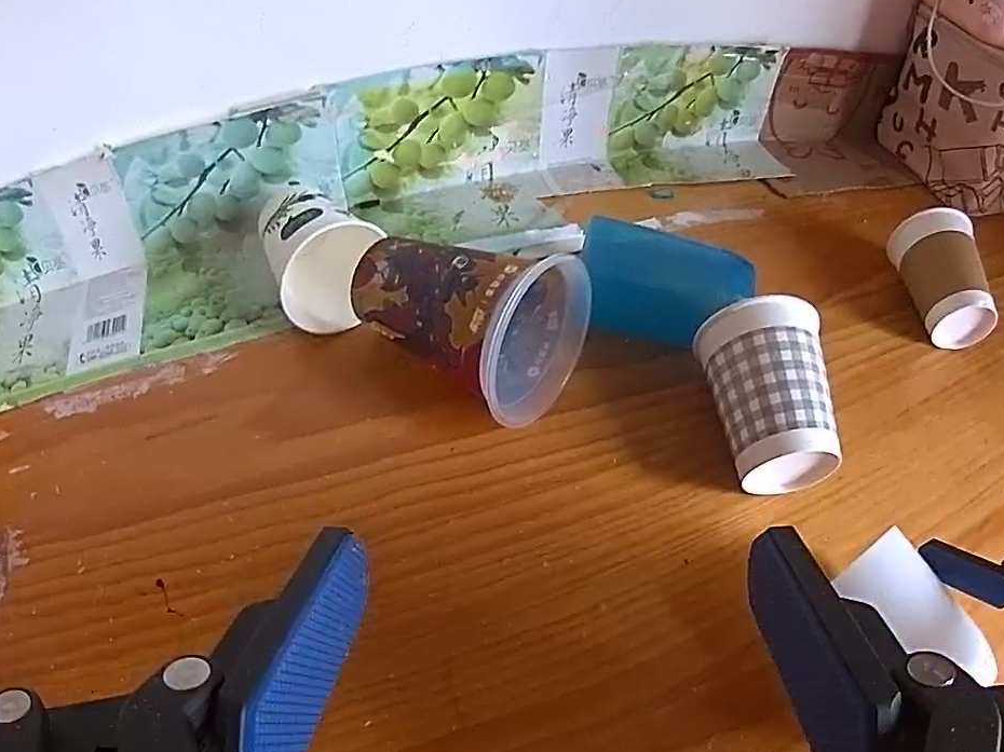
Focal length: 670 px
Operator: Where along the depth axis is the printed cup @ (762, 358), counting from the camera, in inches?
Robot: 12.4 in
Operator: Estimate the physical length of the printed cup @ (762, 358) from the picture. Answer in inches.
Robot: 4.0 in
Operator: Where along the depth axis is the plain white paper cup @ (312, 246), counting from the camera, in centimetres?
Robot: 33.9 cm
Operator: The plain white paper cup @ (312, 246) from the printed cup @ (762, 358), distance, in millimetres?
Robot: 242 mm
